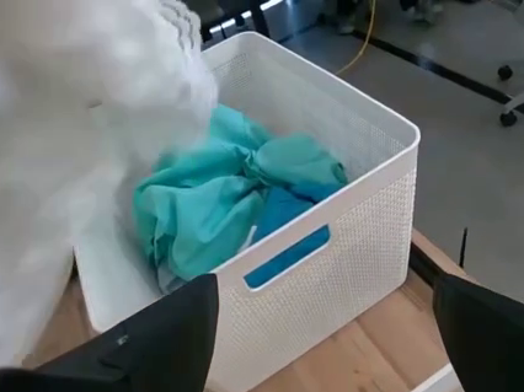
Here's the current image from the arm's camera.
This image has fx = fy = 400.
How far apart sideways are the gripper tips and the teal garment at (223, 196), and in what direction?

Best guess: 9.0 cm to the left.

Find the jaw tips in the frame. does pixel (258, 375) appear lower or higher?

In the frame, pixel (258, 375) appears lower than the jaw tips.

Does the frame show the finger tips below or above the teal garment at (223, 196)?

The finger tips appear below the teal garment at (223, 196) in the frame.

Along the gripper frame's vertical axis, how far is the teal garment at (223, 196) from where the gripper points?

Move the gripper 7.5 cm down.

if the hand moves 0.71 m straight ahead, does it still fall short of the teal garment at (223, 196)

no

